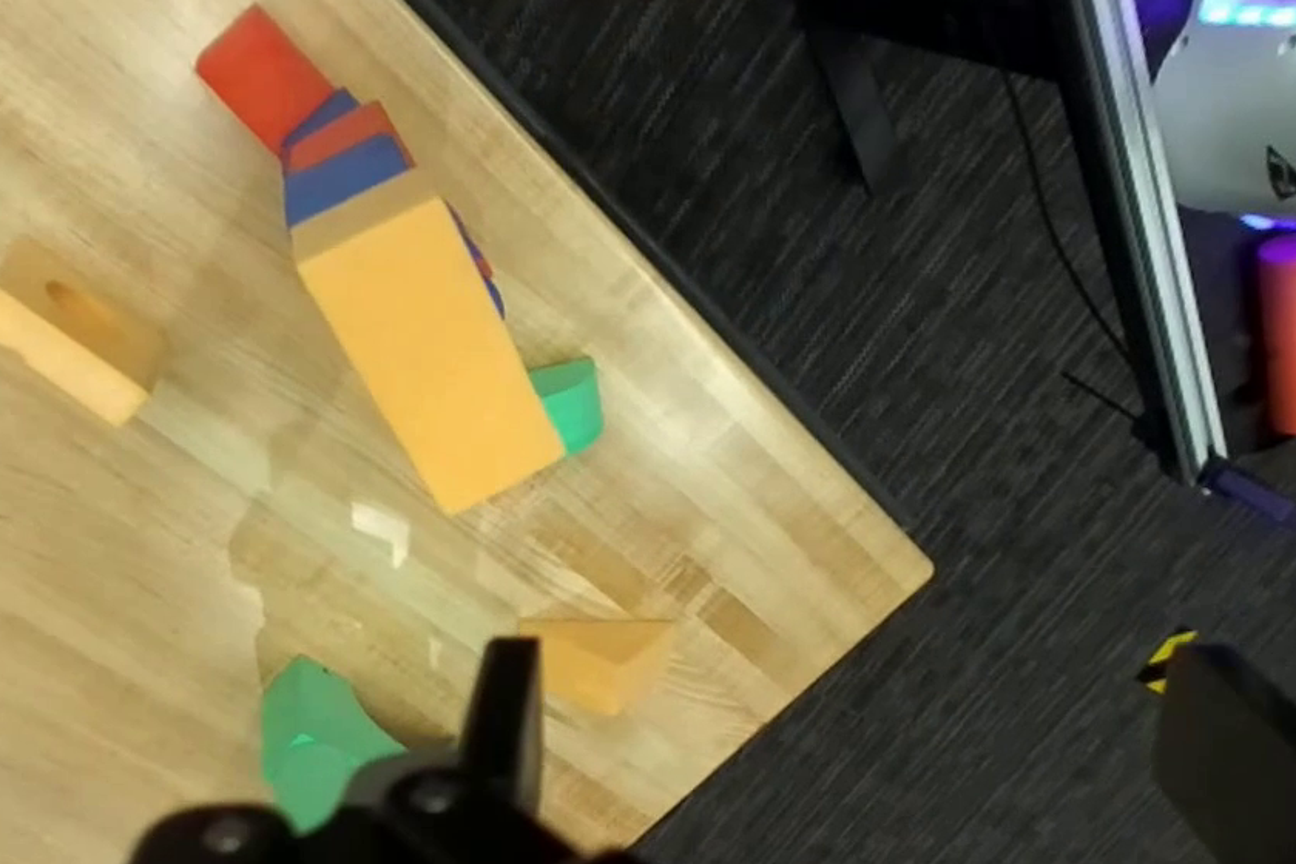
### how long is the orange block located at column 378, row 252 actually, not in the image
around 8.3 centimetres

### How far into the scene is the orange block located at column 378, row 252, counting from the camera?
around 26.6 centimetres

### Find the true width of the orange block located at column 378, row 252.
around 3.7 centimetres

